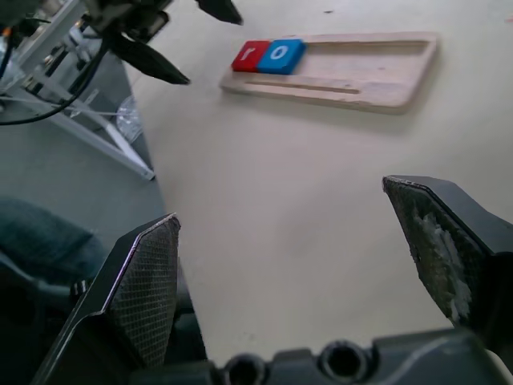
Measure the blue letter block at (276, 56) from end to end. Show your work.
True span: about 3.2 cm
Edge pixels: (263, 56), (300, 56)
Apparent span = 300 - 263 = 37 px
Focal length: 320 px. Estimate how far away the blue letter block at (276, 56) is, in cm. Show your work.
Depth = focal length * true span / apparent span = 320 * 3.2 / 37 = 27.7 cm
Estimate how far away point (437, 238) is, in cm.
7.2
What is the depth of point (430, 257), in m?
0.08
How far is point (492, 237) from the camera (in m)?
0.06
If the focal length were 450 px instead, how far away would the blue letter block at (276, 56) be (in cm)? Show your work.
Depth = focal length * true span / apparent span = 450 * 3.2 / 37 = 38.9 cm
